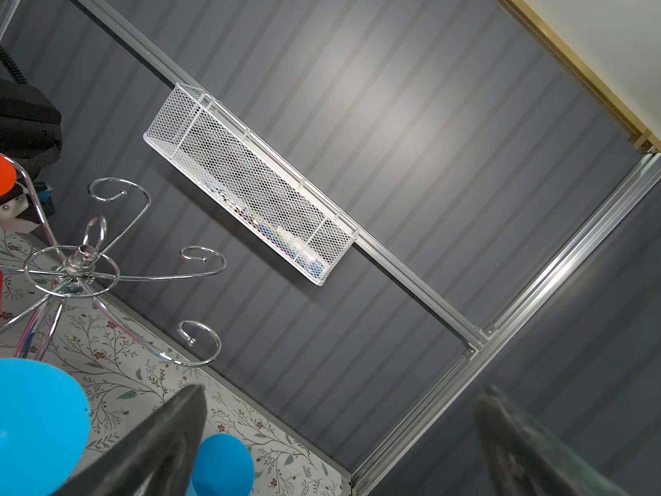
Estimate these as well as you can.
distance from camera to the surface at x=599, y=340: 0.436 m
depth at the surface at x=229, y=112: 0.578 m
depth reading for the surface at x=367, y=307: 0.640 m
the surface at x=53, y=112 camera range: 0.316 m
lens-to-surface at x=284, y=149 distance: 0.588 m
